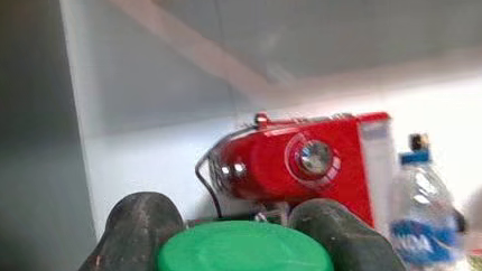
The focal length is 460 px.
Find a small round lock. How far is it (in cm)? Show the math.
Pixel: (315, 155)
Edges: (315, 140), (315, 175)
Apparent span = 175 - 140 = 35 px
Actual span: about 4.8 cm
Depth = focal length * actual span / apparent span = 460 * 4.8 / 35 = 63.1 cm
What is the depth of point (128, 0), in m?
0.870
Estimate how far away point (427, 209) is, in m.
0.474
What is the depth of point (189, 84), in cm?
86.8
